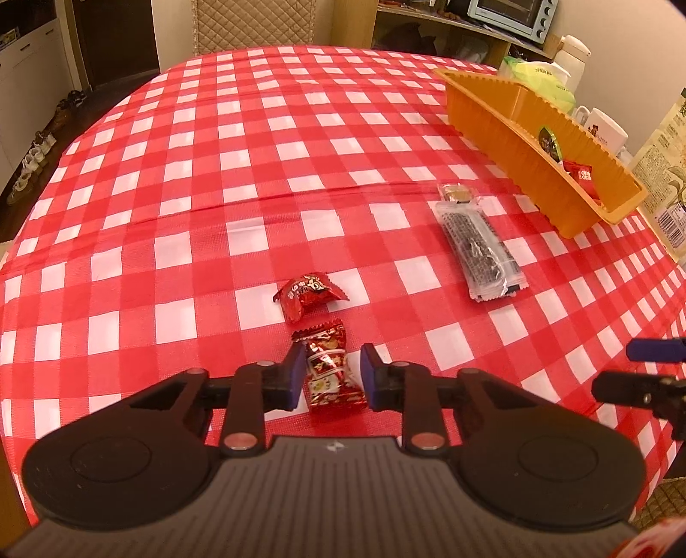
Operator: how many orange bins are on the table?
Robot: there's one orange bin on the table.
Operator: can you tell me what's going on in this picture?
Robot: a black gripper is reaching over a table with a red and white checked cloth, with a few small wrapped packets and an orange bin on it.
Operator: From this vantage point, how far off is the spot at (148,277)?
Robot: 196 millimeters
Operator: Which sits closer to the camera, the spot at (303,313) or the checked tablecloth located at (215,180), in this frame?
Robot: The spot at (303,313)
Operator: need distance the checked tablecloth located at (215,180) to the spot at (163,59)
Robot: 1220 millimeters
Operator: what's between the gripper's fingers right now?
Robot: a shiny red and gold wrapped packet
